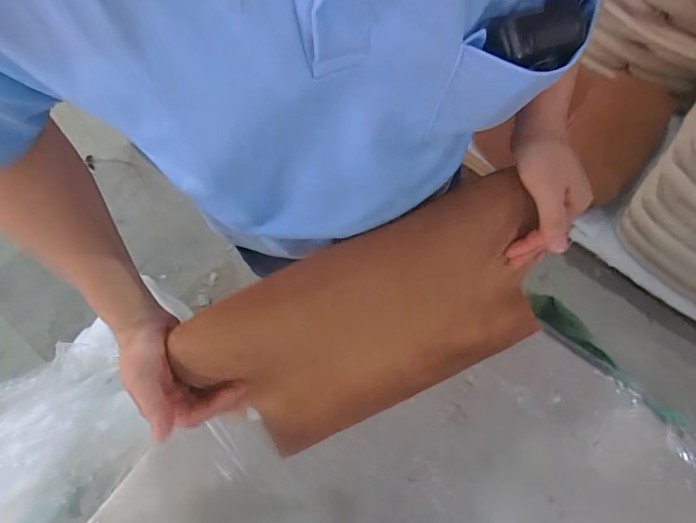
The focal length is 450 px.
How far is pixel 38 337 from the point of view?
1.372 m

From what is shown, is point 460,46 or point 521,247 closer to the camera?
point 460,46

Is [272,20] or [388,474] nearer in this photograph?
[272,20]

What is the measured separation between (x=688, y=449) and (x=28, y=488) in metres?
0.942

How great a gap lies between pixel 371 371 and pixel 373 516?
16.0 cm

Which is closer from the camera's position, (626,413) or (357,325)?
(357,325)

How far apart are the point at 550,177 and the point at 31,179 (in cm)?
46.9

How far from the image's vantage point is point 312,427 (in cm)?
53.4

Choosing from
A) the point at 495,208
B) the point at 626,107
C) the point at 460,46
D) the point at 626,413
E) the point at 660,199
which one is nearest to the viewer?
the point at 460,46

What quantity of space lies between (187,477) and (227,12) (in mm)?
507

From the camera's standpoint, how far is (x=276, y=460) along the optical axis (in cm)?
52.9

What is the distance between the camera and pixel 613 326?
54.34 inches

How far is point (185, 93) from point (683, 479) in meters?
0.641

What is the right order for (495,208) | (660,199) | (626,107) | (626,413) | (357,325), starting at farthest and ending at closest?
(626,107) > (660,199) > (626,413) > (357,325) > (495,208)

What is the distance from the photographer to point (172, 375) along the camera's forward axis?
17.59 inches

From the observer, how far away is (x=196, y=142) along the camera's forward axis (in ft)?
0.845

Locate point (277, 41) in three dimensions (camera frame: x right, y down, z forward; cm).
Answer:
(-3.4, -10.7, 21.9)

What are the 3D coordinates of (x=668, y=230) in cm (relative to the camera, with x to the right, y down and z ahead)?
(82.3, -7.9, 114.9)

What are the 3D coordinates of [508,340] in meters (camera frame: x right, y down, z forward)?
(0.201, 0.099, 0.559)

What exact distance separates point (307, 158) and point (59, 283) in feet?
4.702

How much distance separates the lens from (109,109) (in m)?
0.235

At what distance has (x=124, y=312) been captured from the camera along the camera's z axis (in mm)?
430

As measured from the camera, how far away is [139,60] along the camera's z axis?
0.212 m
